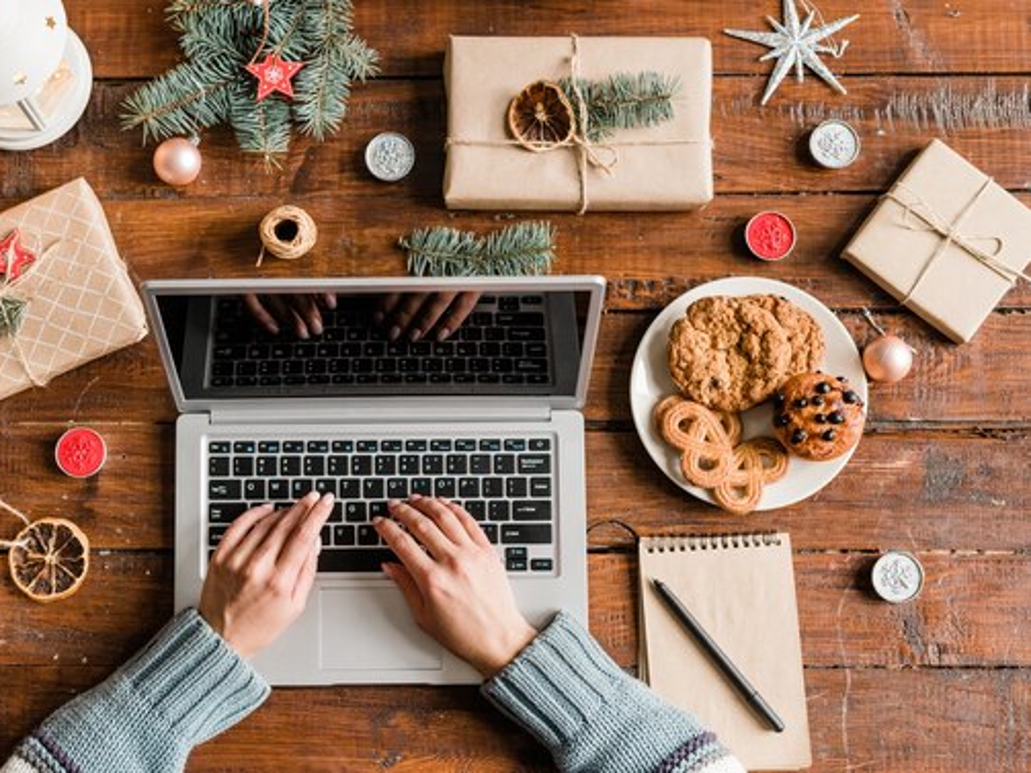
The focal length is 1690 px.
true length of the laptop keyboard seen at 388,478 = 0.27 m
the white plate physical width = 0.19 m
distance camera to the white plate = 1.35 m
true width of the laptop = 0.32 m
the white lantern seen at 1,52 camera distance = 1.24 m
